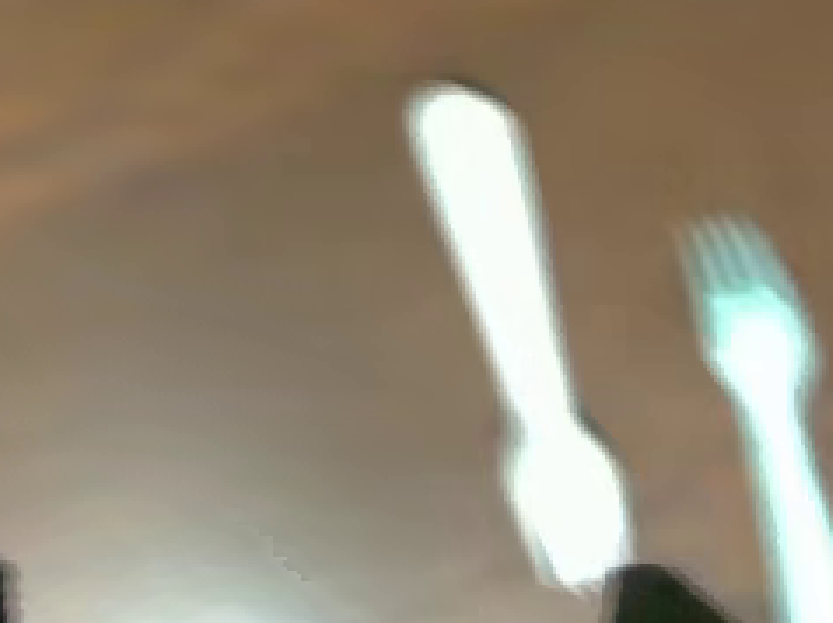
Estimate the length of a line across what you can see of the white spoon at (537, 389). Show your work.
Real span ≈ 16.4 cm
Endpoints: (451, 85), (594, 590)
Span in pixels = sqrt((594 - 451)^2 + (590 - 85)^2) = 525 px
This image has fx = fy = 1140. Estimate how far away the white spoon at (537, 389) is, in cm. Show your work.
Distance from the camera = focal length * real span / span in pixels = 1140 * 16.4 / 525 = 35.6 cm
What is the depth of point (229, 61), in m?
0.35
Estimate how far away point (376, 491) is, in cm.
35.6
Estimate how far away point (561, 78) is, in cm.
35.2
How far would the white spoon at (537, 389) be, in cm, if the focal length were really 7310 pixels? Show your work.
Distance from the camera = focal length * real span / span in pixels = 7310 * 16.4 / 525 = 228.4 cm
